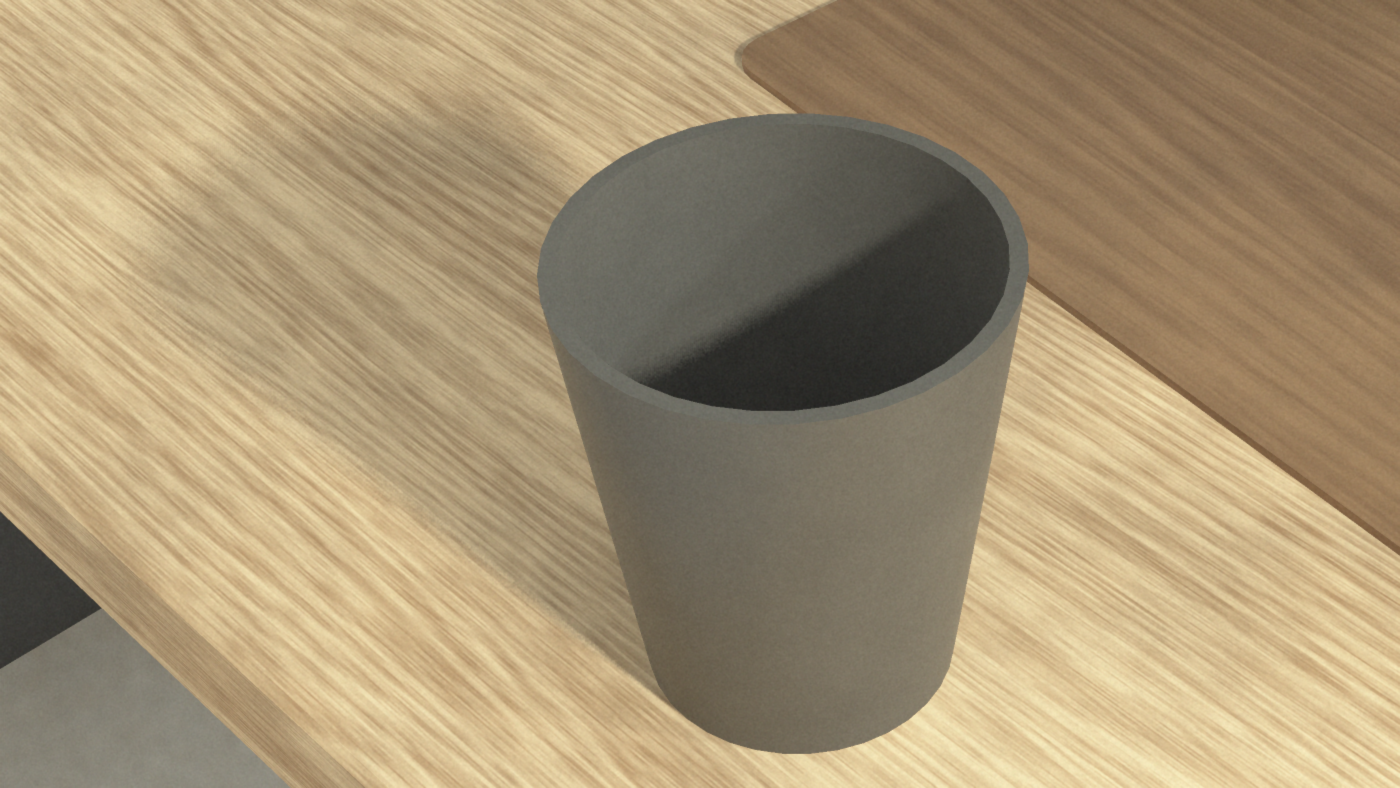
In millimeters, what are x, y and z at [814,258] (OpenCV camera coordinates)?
(20, -23, 502)

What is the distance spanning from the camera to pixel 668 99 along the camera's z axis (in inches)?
25.33

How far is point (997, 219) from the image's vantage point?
0.467 metres

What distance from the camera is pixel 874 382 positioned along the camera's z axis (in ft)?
1.679

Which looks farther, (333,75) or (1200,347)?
(333,75)

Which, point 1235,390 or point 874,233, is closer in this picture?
point 874,233

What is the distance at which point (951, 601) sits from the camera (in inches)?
19.27

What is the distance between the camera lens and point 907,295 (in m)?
0.497

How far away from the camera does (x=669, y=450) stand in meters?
0.444

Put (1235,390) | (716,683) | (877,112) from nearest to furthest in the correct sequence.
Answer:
1. (716,683)
2. (1235,390)
3. (877,112)

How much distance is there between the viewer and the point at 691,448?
1.447 ft

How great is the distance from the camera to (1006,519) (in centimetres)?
53.9

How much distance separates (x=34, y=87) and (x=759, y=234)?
0.761 feet

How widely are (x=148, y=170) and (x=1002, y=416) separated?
20.1 cm

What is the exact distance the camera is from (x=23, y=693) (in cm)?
182.2

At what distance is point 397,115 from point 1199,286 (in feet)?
0.600

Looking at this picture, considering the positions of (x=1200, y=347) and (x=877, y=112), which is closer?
(x=1200, y=347)

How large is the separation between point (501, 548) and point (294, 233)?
0.109m

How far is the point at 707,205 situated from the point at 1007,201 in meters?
0.055

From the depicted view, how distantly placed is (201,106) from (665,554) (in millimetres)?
231

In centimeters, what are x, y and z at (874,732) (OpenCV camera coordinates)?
(3.0, 5.8, 49.9)

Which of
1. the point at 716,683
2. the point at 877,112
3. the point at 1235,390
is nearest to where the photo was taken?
the point at 716,683

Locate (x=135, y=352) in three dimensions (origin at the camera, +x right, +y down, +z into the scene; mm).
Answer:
(-114, -8, 589)
